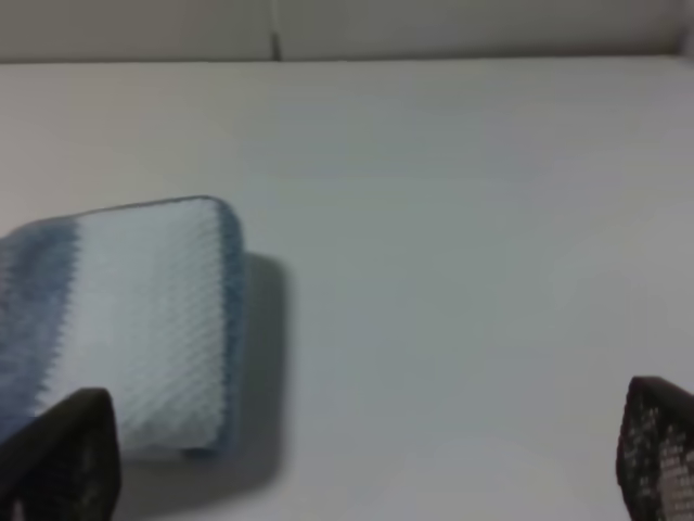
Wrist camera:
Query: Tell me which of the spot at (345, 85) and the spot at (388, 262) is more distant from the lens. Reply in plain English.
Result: Of the spot at (345, 85) and the spot at (388, 262), the one with the larger depth is the spot at (345, 85).
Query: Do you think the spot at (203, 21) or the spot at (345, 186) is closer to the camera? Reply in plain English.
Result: Between the spot at (203, 21) and the spot at (345, 186), the one that comes first in depth is the spot at (345, 186).
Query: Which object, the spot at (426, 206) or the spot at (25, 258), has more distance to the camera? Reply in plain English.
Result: Of the pair the spot at (426, 206) and the spot at (25, 258), the one farther out is the spot at (426, 206).
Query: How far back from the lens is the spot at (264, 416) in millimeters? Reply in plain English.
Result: The image puts the spot at (264, 416) at a depth of 415 mm.
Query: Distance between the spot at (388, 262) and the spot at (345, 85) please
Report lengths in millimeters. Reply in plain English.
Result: The direct distance between the spot at (388, 262) and the spot at (345, 85) works out to 228 mm.
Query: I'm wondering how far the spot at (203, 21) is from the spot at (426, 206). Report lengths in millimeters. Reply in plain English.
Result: The direct distance between the spot at (426, 206) and the spot at (203, 21) works out to 298 mm.
